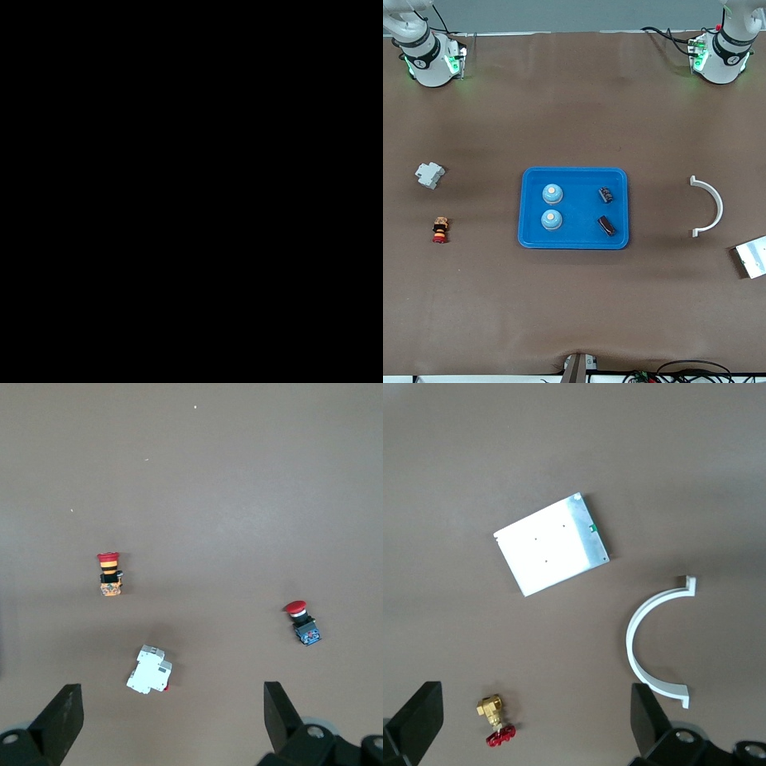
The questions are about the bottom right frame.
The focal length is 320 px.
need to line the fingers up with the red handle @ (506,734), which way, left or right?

Left.

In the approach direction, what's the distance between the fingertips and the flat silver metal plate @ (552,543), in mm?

About 272 mm.

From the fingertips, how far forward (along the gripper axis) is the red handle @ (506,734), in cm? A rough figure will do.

About 35 cm.

